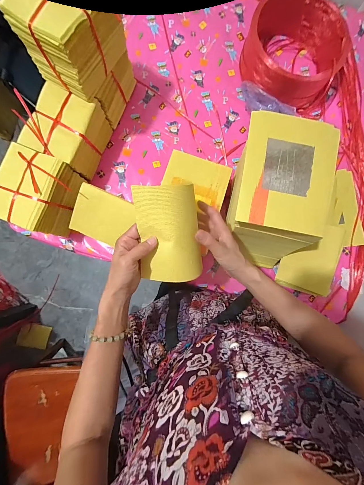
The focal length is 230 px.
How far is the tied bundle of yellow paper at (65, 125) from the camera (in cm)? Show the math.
Edge pixels: (32, 113), (105, 149)
Actual size ≈ 20.4 cm
Size in pixels = √((105 − 32)² + (149 − 113)²) = 81 px
Distance = focal length × actual size / size in pixels = 230 × 20.4 / 81 = 57.9 cm
